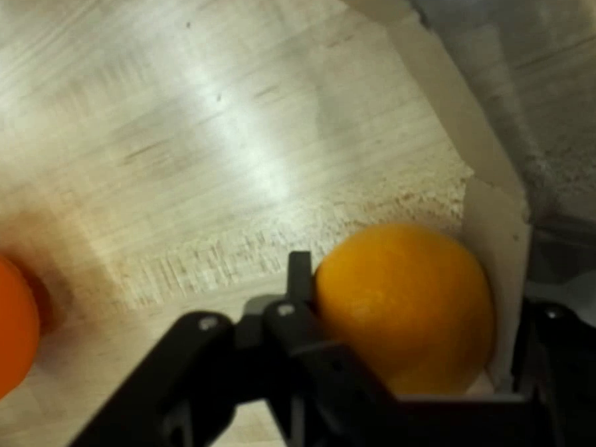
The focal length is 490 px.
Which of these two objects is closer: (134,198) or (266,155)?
(266,155)

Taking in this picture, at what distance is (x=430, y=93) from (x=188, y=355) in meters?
0.106

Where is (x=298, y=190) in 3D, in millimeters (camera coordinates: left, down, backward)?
(0, -12, -182)

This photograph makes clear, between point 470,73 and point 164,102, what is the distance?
0.116 meters

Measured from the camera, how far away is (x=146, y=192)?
8.40 inches

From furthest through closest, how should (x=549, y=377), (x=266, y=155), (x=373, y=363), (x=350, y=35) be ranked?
(x=266, y=155) > (x=350, y=35) > (x=373, y=363) > (x=549, y=377)

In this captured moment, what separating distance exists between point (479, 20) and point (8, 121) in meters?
0.211

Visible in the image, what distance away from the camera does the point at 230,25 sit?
6.79 inches

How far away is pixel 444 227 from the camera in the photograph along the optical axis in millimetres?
165

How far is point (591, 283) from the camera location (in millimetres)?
153

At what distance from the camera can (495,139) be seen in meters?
0.145

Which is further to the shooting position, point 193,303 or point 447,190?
point 193,303

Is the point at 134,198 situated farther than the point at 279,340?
Yes

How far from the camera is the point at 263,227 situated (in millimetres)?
194

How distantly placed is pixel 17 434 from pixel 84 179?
21.0 centimetres

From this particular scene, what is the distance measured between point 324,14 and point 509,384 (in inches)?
4.91

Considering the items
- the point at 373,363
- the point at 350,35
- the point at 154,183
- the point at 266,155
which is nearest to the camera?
the point at 373,363

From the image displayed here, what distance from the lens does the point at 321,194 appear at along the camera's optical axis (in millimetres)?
179

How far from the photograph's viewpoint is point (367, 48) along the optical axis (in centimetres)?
15.6

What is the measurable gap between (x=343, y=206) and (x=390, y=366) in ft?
0.229

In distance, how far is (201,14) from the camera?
0.577 feet

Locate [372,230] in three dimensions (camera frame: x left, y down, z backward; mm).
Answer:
(-22, 2, -143)

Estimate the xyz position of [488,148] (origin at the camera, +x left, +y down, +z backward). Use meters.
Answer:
(-0.057, -0.023, -0.147)
